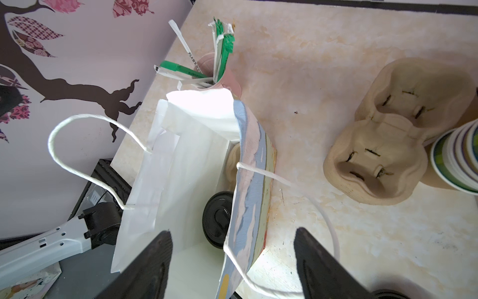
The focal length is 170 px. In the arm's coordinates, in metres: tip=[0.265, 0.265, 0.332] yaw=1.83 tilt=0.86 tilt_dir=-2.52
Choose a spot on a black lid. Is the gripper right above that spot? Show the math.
Black lid: at (218, 210)
Going straight down, the gripper lands at: (283, 209)
Offset right in the picture ≈ -0.101 m
Offset up in the picture ≈ 0.003 m
Picture right, in the arm's axes = (cos(yaw), sin(yaw)) = (cos(1.83), sin(1.83)) = (-0.256, 0.967)
Picture up, in the arm's axes = (-sin(yaw), cos(yaw)) = (-0.967, -0.256)
Move = offset right × picture right + offset up × picture up = -0.101 × (-0.256, 0.967) + 0.003 × (-0.967, -0.256) = (0.023, -0.098) m
Target = tip + move = (0.265, 0.265) + (0.023, -0.098) = (0.288, 0.167) m
Length of the move = √(0.023² + (-0.098)²) = 0.101 m
Lined up (within 0.02 m)? 0.101 ≥ 0.02, so no
